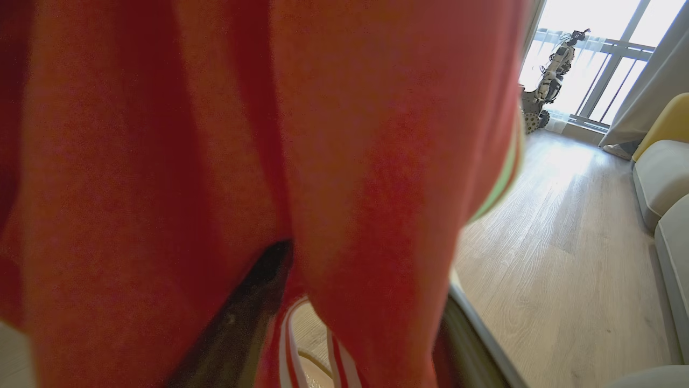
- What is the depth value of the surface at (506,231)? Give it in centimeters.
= 106.7
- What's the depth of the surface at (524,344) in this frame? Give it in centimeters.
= 65.3
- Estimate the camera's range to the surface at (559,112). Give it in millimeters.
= 2798
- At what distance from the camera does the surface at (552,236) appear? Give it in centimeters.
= 108.6
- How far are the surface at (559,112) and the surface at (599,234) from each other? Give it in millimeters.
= 2284
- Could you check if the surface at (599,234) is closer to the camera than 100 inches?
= yes
